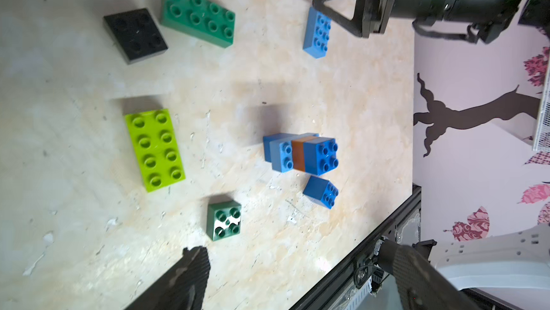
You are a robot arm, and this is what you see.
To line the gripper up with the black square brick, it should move 13.0 centimeters to the left and 8.0 centimeters up.
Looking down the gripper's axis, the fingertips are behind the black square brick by 12.2 centimeters.
